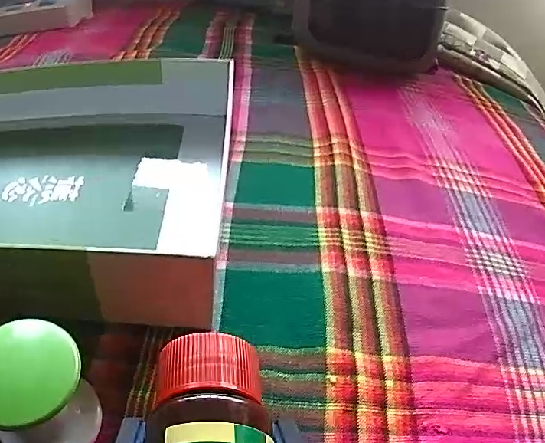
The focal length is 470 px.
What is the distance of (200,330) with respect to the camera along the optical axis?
0.153 metres

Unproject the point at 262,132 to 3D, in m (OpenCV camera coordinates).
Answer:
(-0.005, -0.049, 0.260)

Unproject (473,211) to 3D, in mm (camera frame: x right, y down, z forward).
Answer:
(105, -9, 230)

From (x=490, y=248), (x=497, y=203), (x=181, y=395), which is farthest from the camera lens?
(x=497, y=203)

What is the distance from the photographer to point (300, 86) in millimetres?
320

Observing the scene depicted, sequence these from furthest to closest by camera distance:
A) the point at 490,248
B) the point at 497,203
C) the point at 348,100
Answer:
the point at 348,100 → the point at 497,203 → the point at 490,248

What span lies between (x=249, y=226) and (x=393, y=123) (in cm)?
14.5

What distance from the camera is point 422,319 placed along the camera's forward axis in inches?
6.65

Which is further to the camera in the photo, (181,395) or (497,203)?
(497,203)

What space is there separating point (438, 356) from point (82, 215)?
153 millimetres

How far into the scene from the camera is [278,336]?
0.508 feet

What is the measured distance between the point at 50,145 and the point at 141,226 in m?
0.088

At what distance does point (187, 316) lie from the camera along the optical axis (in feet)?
0.488

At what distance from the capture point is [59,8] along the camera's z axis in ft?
1.323

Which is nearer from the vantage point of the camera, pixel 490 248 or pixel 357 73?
pixel 490 248

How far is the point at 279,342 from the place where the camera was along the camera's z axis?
0.154m

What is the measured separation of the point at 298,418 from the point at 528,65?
56.8 centimetres

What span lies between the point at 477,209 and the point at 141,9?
0.406 metres

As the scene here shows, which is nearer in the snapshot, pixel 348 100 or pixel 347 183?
pixel 347 183

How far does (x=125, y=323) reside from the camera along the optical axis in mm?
151

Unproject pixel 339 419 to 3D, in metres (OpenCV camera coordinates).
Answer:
(0.022, 0.059, 0.133)

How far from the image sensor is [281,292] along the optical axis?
17.1 centimetres

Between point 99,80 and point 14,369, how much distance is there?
184 millimetres
